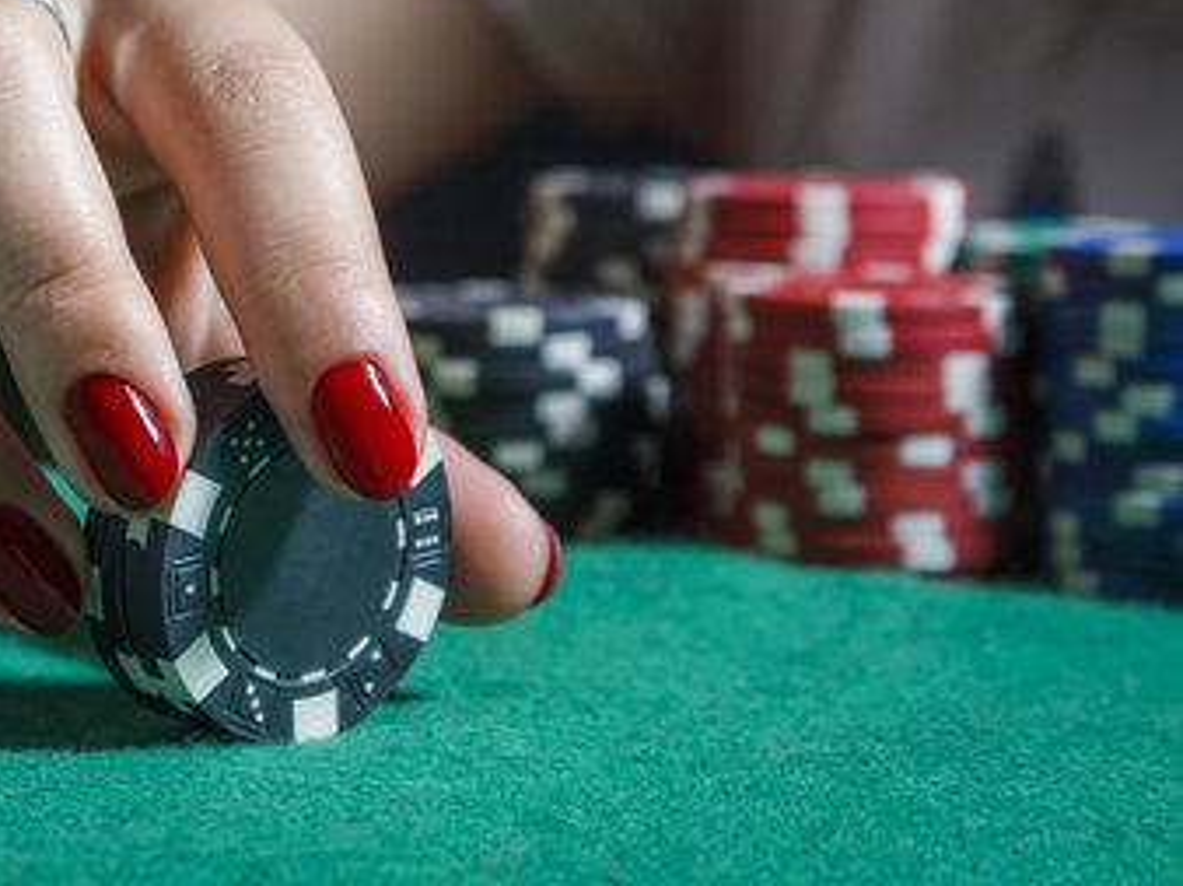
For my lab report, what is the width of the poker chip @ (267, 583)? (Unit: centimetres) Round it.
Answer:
4 cm.
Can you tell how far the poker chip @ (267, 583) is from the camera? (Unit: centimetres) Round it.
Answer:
30 cm.
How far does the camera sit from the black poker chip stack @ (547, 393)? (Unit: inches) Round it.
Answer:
17 in.
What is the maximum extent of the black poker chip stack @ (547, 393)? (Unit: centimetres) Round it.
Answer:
5 cm.
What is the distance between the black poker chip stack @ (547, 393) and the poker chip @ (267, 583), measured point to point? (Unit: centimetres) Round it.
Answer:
13 cm.
